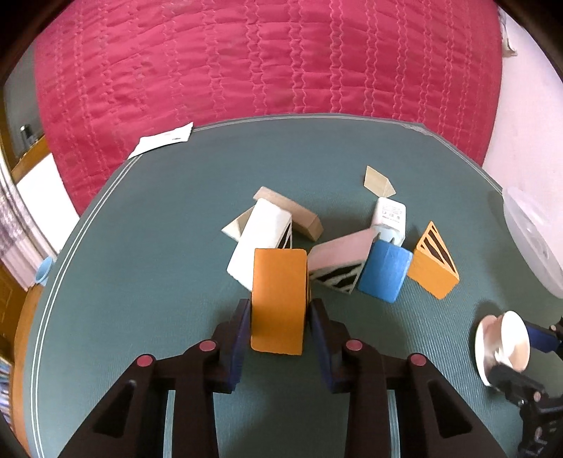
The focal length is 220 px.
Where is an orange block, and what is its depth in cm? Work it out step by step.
Pixel: (280, 283)
Endpoints: (251, 300), (307, 302)
Size in the image = sqrt((307 - 251)^2 + (302 - 300)^2) = 56 px
Physical size ≈ 3.0 cm
Depth = focal length * physical size / size in the image = 220 * 3.0 / 56 = 11.8 cm
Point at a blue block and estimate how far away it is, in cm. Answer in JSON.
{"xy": [387, 263], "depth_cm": 13.6}
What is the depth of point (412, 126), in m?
0.442
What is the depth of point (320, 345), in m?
0.086
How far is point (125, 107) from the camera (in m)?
0.364
